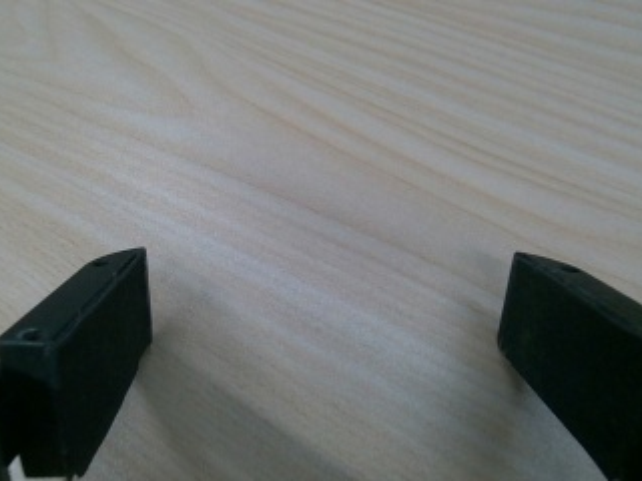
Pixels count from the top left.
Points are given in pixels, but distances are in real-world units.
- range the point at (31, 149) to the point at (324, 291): 0.097 meters
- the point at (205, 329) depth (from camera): 0.102 meters
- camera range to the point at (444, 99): 0.144 meters
